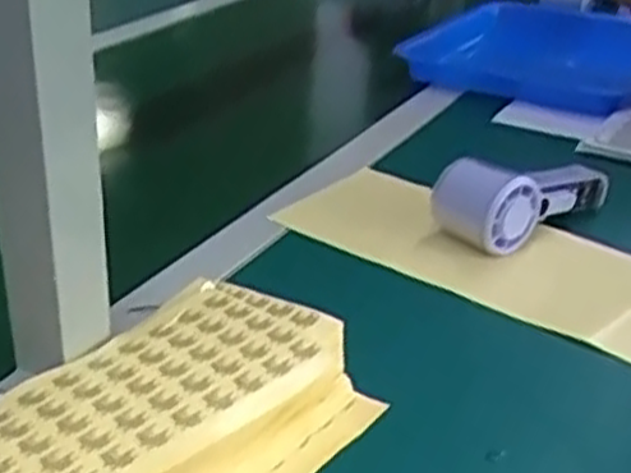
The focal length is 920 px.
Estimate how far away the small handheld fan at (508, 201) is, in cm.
70.2
